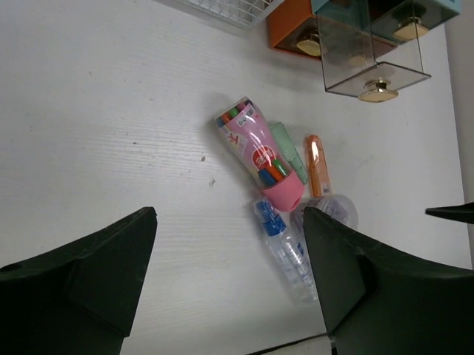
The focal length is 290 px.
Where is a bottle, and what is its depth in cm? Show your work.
Location: (285, 248)
Edge pixels: (259, 199), (313, 300)
Apparent size = sqrt((313 - 259)^2 + (300 - 199)^2) = 115 px
Actual size ≈ 13.1 cm
Depth = focal length * actual size / apparent size = 290 * 13.1 / 115 = 33.0 cm
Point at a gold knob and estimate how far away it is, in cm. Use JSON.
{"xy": [378, 92], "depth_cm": 28.0}
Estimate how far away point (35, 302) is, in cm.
6.3
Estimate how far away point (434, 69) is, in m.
0.59
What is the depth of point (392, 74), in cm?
26.6
